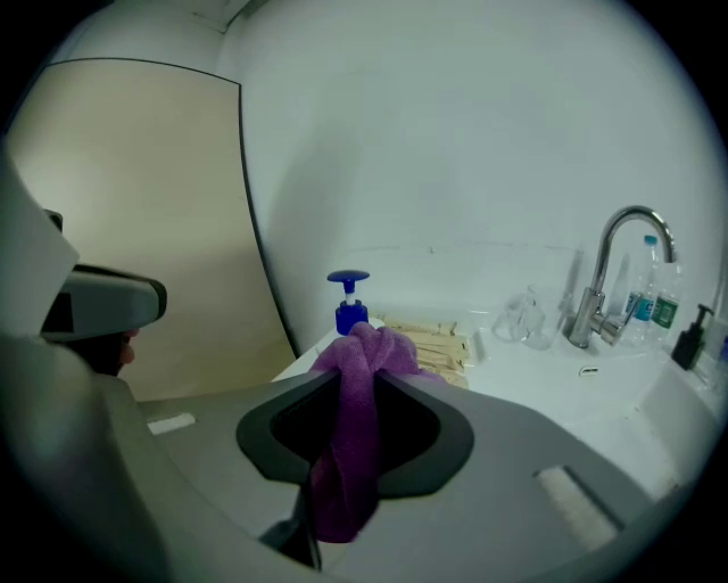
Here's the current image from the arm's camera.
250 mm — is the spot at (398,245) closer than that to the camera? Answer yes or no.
No

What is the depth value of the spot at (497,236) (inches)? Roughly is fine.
11 in

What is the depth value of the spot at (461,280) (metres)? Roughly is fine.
0.32 m

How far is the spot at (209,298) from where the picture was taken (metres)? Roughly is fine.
0.39 m

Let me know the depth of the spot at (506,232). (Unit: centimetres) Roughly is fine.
26 cm

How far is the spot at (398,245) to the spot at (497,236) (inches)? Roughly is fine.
8 in

